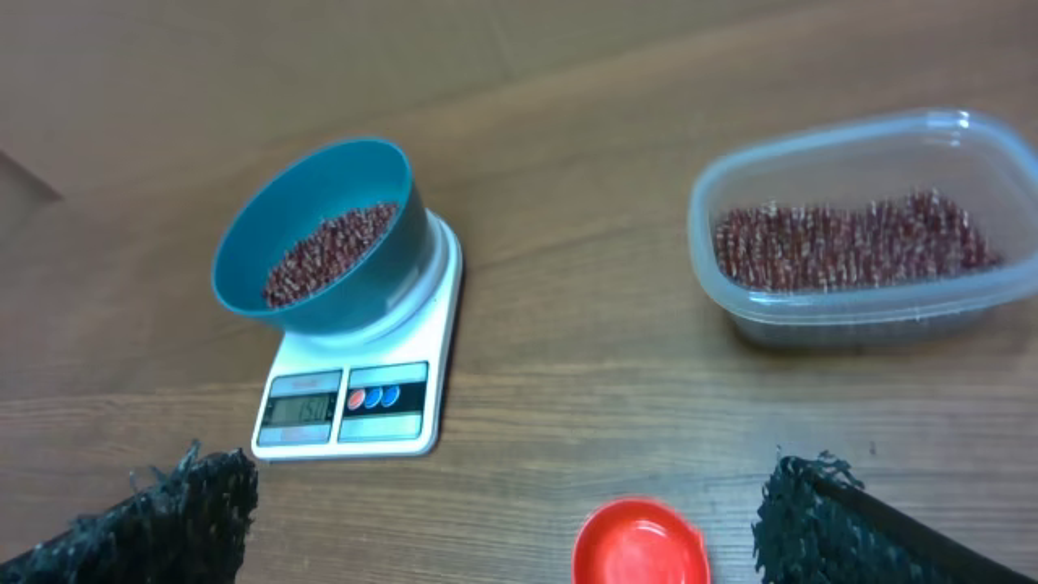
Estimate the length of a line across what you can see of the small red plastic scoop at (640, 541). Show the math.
Physical size ≈ 6.0 cm
Edges: (576, 541), (703, 541)
Size in pixels = 703 - 576 = 127 px
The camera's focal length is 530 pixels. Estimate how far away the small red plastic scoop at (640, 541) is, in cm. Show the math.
Distance from the camera = focal length × physical size / size in pixels = 530 × 6.0 / 127 = 25.0 cm
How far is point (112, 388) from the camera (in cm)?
51.9
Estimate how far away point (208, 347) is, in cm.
50.4
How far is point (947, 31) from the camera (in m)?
0.416
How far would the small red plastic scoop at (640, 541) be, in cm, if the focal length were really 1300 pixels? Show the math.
Distance from the camera = focal length × physical size / size in pixels = 1300 × 6.0 / 127 = 61.4 cm
